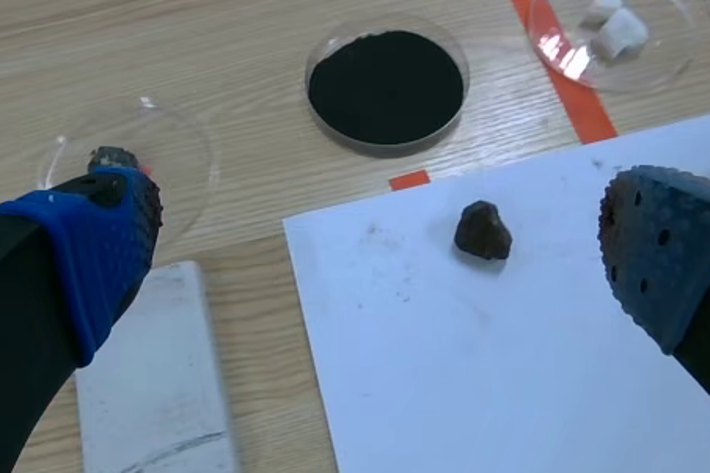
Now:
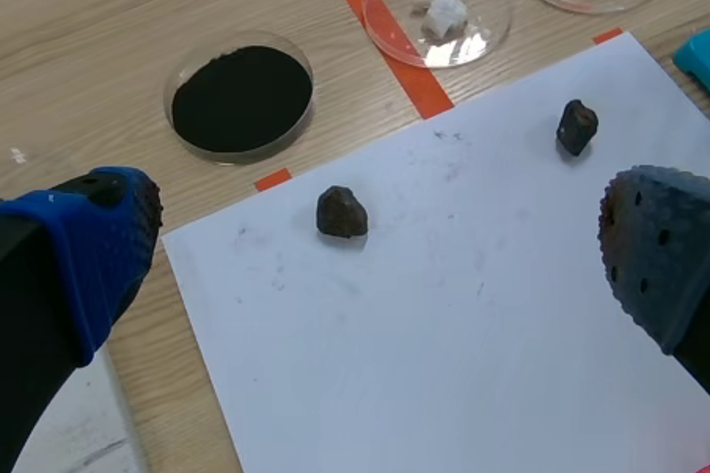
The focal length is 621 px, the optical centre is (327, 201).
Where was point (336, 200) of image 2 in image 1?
[484, 217]
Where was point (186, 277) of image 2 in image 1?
[304, 268]
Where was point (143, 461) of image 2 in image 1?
[237, 458]
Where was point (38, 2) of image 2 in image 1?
out of view
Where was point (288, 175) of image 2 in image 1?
[426, 178]
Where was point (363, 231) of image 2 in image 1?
[505, 255]
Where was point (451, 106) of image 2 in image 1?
[615, 134]
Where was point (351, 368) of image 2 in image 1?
[472, 402]
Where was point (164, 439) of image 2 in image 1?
[261, 438]
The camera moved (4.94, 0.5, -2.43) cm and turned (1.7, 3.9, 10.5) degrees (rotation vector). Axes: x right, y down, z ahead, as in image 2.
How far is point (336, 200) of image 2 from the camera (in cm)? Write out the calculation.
In image 1: (484, 217)
Lens distortion: small
Without the rotation = (484, 217) rotated by (-1.7, -3.9, -10.5) degrees = (442, 210)
Parallax in x = 442 - 336 = 106 px
Pixels from centre = 442 - 327 = 115 px
Depth = (focal length × move right - pixels from centre × move ahead) / parallax = (621 × 4.94 - 115 × (-2.43)) / 106 = (3067.74 - (-279.45)) / 106 = 3347.19 / 106 = 31.6 cm
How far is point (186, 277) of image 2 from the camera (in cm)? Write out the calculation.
In image 1: (304, 268)
Lens distortion: small
Without the rotation = (304, 268) rotated by (-1.7, -3.9, -10.5) degrees = (276, 294)
Parallax in x = 276 - 186 = 90 px
Pixels from centre = 276 - 327 = -51 px
Depth = (focal length × move right - pixels from centre × move ahead) / parallax = (621 × 4.94 - (-51) × (-2.43)) / 90 = (3067.74 - 123.93) / 90 = 2943.81 / 90 = 32.7 cm
